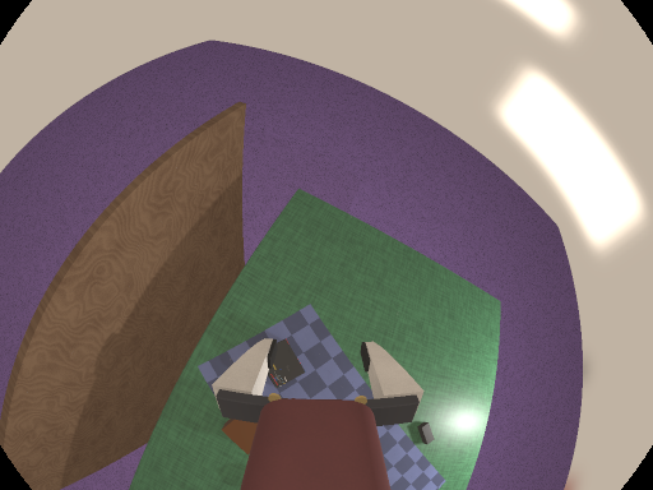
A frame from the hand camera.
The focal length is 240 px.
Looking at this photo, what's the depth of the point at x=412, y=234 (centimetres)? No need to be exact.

Roughly 193 cm.

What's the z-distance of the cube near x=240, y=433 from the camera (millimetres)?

Maybe 261 mm.

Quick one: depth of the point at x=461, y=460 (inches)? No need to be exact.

Close to 13 in.

